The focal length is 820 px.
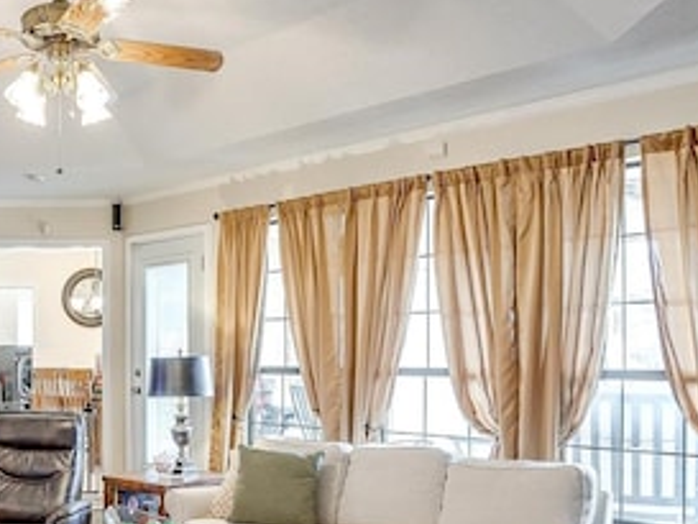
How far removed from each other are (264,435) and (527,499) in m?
2.25

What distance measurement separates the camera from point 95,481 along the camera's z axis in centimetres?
730

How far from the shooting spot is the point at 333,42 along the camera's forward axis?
14.5 ft

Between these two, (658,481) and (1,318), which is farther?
(1,318)

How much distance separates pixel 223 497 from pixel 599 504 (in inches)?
73.5

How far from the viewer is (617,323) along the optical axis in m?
4.52

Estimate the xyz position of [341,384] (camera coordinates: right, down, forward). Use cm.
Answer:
(-6, 77, 520)

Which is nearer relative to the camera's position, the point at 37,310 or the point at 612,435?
the point at 612,435

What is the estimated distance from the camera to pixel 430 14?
4.15m

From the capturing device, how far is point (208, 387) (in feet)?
17.6

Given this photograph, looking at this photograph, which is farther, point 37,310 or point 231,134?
point 37,310

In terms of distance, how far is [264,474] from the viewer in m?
4.35

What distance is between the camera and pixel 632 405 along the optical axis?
14.7ft

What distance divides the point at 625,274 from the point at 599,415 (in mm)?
722

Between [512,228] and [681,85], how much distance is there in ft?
3.16

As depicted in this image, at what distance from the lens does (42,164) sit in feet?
18.0

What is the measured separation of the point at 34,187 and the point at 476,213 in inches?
132

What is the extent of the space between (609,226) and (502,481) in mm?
1361

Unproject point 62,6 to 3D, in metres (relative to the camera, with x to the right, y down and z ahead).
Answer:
(-1.06, -0.95, 3.03)

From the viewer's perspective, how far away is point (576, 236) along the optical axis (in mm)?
4522

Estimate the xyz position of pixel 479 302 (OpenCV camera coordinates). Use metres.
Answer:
(0.67, 0.24, 4.71)
